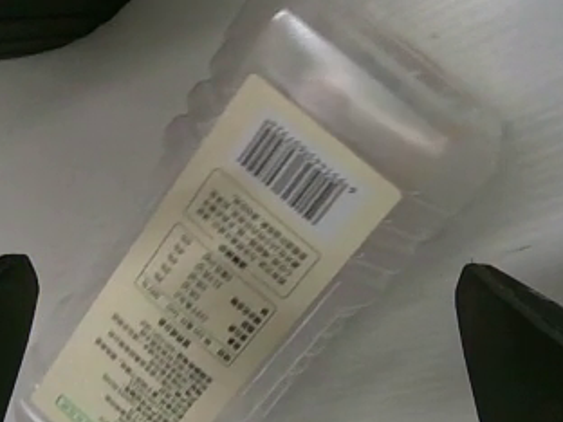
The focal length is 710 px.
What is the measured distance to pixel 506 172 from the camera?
0.811 feet

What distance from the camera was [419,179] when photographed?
18.0 cm

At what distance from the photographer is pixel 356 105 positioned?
0.594 ft

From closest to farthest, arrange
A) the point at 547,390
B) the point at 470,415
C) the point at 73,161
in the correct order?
1. the point at 547,390
2. the point at 470,415
3. the point at 73,161

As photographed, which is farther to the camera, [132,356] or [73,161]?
[73,161]

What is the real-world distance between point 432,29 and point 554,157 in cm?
6.1

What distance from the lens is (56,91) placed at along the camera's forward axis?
0.31 metres

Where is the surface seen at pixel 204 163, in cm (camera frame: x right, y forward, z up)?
(-2.1, 19.5, 1.3)

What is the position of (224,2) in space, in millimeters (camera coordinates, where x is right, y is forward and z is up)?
(-22, 271, 80)

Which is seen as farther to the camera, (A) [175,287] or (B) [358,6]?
(B) [358,6]

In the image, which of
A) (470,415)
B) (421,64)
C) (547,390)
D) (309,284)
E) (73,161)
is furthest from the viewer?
(73,161)

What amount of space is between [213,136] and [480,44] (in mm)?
106

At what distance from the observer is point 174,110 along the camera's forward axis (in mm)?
288

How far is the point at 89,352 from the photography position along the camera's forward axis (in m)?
0.22

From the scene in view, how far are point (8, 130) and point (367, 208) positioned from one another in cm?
20.5

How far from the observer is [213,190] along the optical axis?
0.643ft

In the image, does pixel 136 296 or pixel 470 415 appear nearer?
pixel 136 296

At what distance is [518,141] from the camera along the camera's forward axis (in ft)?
0.80

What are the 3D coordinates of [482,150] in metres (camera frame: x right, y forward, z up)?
(0.052, 0.183, 0.016)

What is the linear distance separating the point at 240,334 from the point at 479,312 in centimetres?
8.3

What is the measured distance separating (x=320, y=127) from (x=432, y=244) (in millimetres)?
98

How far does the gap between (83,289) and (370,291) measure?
95 millimetres

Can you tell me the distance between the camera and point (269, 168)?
0.620 feet
